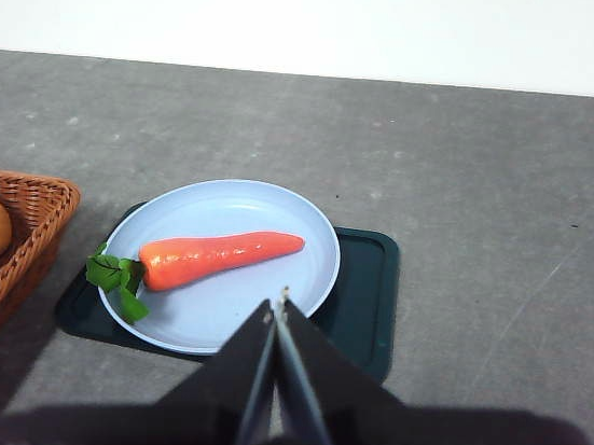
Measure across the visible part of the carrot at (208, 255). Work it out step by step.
Actual span ~ 13.7 cm
Edge pixels: (144, 268), (302, 238)
Span in the image = sqrt((302 - 144)**2 + (268 - 238)**2) = 161 px
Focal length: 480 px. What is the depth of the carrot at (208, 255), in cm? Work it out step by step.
Depth = focal length * actual span / span in the image = 480 * 13.7 / 161 = 40.8 cm
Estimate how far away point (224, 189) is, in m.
0.476
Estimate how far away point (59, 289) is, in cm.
42.1
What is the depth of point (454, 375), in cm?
34.8
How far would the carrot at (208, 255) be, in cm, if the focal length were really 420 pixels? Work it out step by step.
Depth = focal length * actual span / span in the image = 420 * 13.7 / 161 = 35.7 cm
